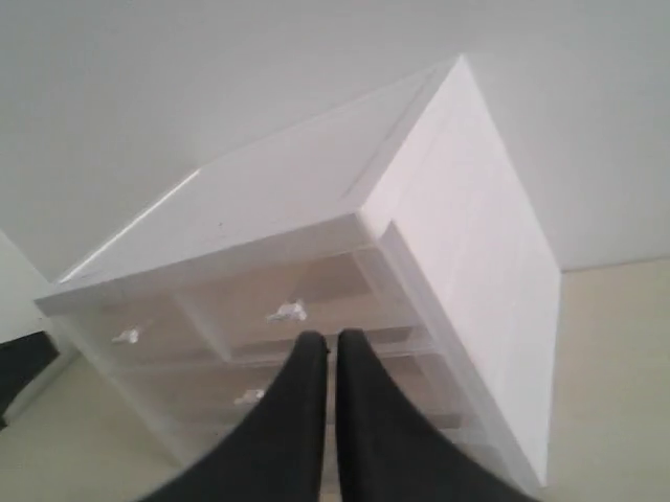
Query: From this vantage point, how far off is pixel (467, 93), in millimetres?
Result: 406 mm
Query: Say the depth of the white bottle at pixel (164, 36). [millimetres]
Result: not visible
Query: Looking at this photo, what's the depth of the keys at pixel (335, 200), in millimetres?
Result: not found
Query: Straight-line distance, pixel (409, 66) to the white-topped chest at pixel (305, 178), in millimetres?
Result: 169 mm
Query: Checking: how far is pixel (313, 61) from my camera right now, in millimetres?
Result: 477 mm
